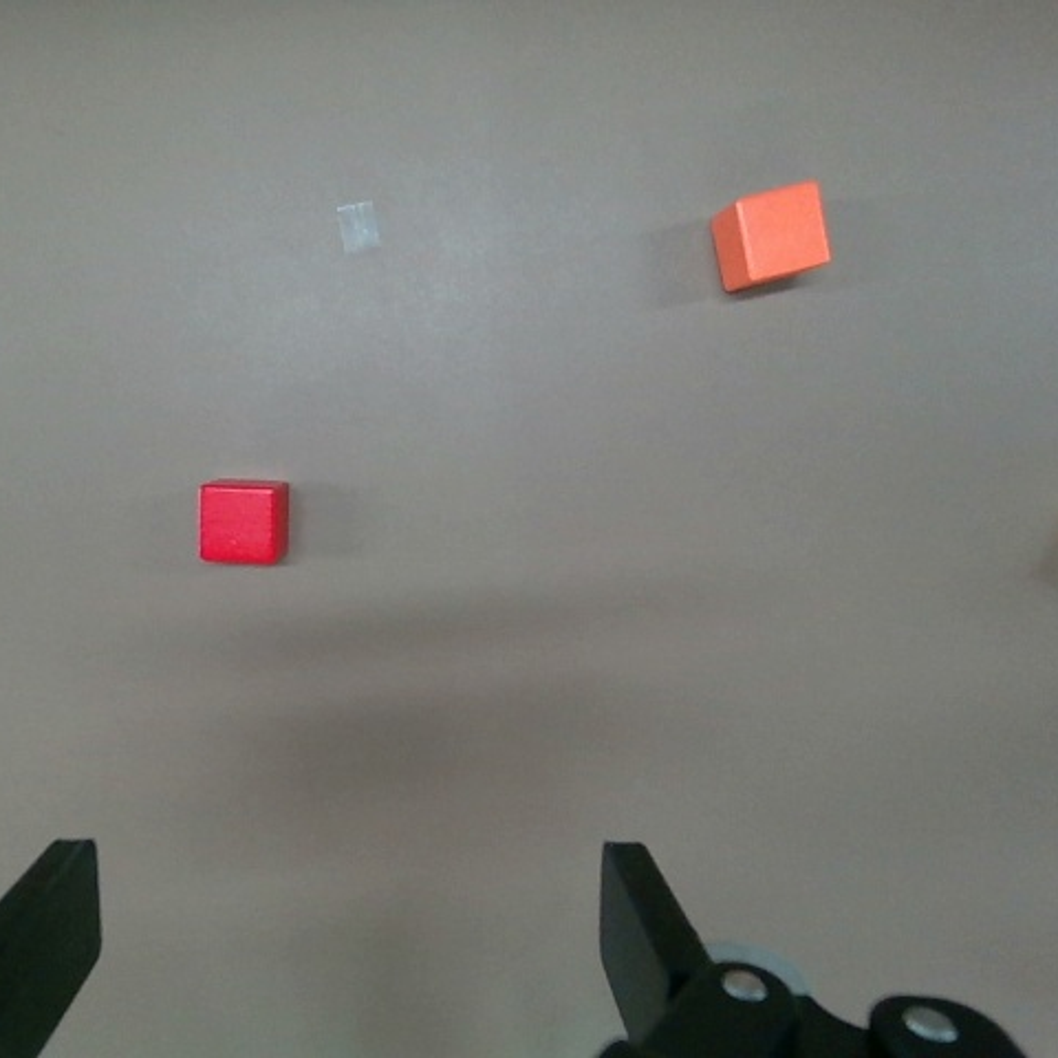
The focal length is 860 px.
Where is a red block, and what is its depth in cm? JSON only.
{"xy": [241, 521], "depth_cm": 53.5}
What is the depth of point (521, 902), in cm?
61.9
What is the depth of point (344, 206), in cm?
55.1
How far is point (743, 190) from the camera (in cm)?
54.5
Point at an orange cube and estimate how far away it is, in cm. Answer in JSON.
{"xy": [770, 234], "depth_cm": 50.9}
